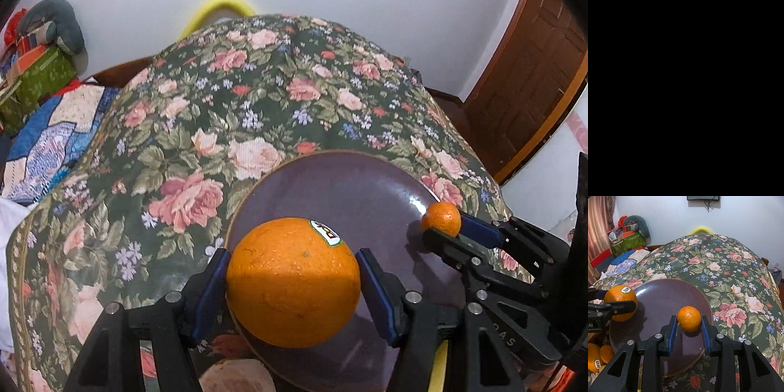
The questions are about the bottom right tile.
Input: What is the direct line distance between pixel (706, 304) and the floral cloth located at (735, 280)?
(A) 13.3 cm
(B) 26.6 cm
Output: A
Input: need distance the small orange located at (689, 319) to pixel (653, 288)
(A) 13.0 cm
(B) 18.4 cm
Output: A
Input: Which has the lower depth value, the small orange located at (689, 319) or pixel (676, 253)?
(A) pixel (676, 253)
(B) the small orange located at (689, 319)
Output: B
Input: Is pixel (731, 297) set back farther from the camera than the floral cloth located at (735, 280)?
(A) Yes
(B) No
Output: B
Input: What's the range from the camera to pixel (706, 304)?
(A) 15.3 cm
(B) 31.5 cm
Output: A
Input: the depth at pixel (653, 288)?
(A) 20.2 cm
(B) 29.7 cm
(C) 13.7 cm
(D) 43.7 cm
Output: A
